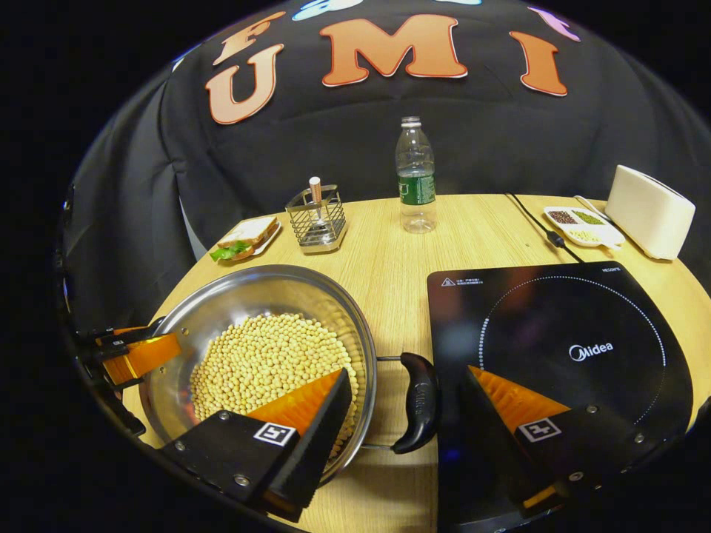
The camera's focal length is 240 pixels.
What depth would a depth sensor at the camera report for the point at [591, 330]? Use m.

Roughly 0.121 meters from the viewpoint.

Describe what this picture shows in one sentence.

A two-fingered gripper is held over a table with a metal pot of yellowish beans, a black Midea cooktop, a bottle, a sandwich and a few other items, in front of a dark cloth with large letters on it.

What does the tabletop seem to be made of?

The tabletop seems to be made of light-coloured wood.

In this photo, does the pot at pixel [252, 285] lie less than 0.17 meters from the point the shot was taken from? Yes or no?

No.

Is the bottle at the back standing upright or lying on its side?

The bottle is standing upright.

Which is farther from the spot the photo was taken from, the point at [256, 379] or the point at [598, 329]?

I think the point at [256, 379].

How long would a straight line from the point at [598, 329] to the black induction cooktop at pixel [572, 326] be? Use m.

I'd say 0.031 meters.

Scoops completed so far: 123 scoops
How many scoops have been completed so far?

So far, 123 scoops have been completed.

